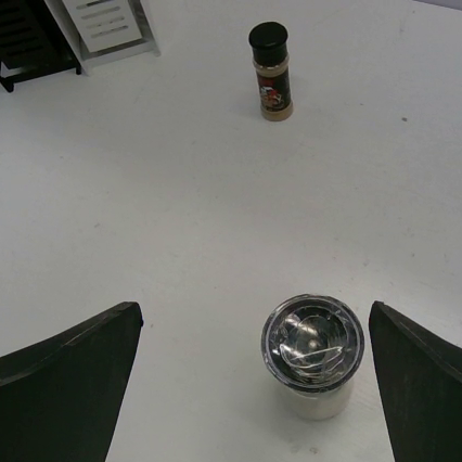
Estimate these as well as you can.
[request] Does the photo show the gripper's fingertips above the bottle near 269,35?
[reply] no
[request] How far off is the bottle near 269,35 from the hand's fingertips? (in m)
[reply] ~0.38 metres
